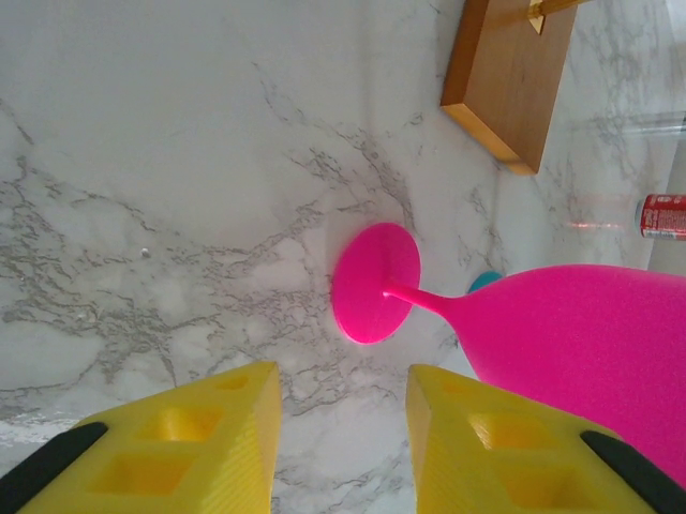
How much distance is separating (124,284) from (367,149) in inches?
5.68

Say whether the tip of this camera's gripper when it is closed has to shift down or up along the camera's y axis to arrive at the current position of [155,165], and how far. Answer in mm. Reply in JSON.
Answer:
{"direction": "up", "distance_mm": 65}

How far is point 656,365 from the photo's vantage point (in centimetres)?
12.3

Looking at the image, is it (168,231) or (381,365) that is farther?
(381,365)

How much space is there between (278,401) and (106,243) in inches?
4.15

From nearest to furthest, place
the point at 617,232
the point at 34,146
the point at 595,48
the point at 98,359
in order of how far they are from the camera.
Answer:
the point at 34,146, the point at 98,359, the point at 595,48, the point at 617,232

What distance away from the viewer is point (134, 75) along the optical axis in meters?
0.156

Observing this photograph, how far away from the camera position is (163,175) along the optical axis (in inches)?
6.59

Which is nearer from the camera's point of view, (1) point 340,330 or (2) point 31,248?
(2) point 31,248

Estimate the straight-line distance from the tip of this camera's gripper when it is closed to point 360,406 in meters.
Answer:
0.181

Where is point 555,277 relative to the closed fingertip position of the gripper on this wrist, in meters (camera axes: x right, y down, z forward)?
(0.081, -0.021, 0.064)

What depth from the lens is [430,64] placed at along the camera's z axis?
26.6cm

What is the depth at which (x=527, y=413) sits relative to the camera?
0.224 feet

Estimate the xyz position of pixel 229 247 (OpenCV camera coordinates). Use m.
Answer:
(-0.051, -0.003, 0.191)

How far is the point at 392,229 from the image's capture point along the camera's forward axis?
26.0cm

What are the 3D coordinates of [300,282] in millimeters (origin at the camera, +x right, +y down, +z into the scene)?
(-21, 14, 220)

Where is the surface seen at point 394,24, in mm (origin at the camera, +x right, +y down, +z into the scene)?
(31, -134, 242)

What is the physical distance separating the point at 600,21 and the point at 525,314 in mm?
440

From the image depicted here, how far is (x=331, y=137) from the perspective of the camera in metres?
0.222

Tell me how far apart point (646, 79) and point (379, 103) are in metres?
0.538

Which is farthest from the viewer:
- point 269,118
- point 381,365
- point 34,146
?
point 381,365

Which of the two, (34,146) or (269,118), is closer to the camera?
(34,146)

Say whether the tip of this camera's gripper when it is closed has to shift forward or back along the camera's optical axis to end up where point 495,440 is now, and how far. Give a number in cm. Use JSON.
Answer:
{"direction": "back", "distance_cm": 2.6}

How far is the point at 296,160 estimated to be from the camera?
0.684 feet

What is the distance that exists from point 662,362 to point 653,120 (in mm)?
656

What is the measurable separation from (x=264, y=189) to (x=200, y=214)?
0.033 m

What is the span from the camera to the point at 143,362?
0.171 metres
